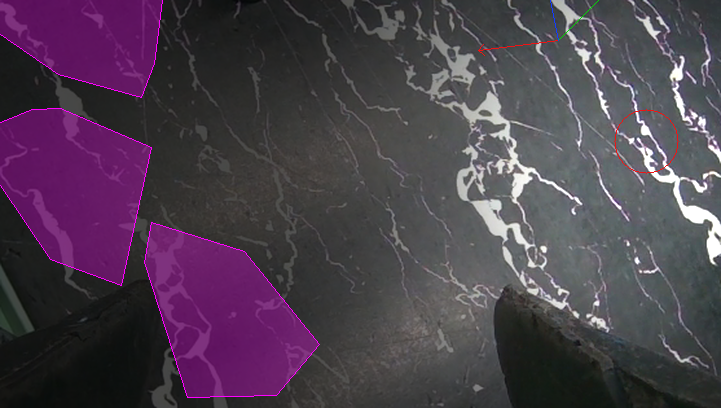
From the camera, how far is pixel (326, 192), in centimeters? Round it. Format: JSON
{"result_cm": 32}

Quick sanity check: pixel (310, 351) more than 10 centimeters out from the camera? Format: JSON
{"result": true}

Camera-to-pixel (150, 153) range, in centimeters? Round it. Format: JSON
{"result_cm": 30}

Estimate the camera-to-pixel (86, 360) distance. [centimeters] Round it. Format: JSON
{"result_cm": 10}

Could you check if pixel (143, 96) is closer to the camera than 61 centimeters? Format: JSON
{"result": true}

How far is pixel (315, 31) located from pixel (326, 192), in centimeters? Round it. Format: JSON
{"result_cm": 10}

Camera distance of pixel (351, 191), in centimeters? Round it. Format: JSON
{"result_cm": 33}

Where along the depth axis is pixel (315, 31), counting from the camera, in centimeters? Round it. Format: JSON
{"result_cm": 34}

